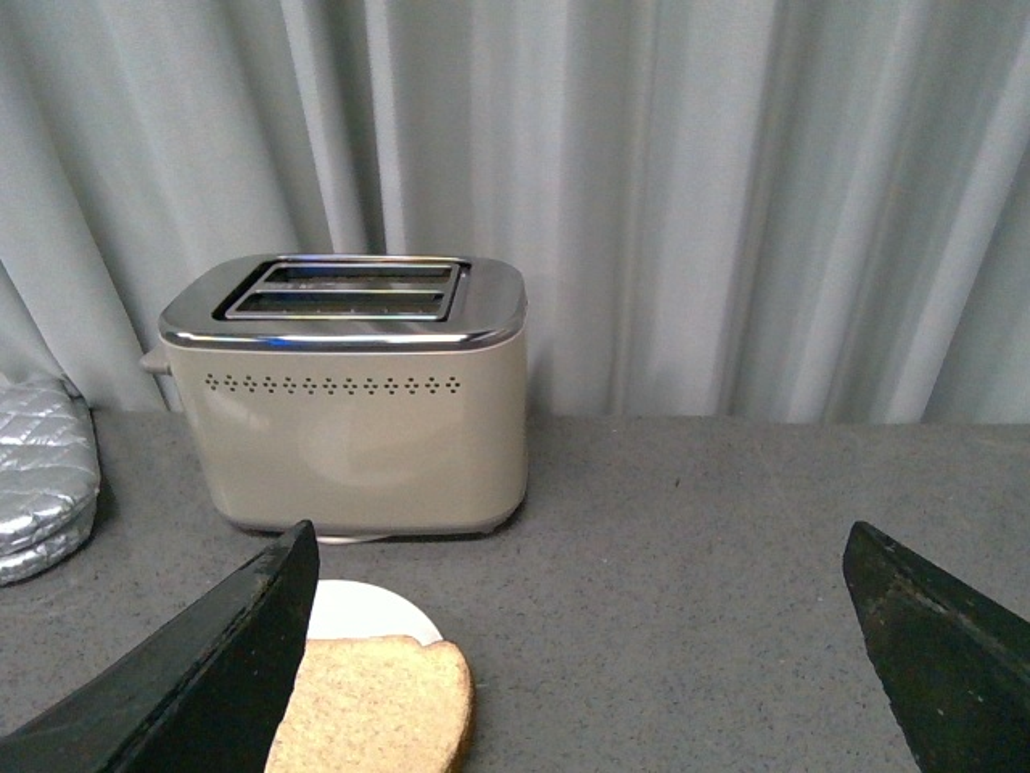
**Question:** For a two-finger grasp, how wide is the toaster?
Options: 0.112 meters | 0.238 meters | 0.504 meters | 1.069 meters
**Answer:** 0.238 meters

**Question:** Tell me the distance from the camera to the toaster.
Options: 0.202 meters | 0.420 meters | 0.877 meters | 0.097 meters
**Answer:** 0.420 meters

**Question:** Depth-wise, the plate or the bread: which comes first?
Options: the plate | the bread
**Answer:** the bread

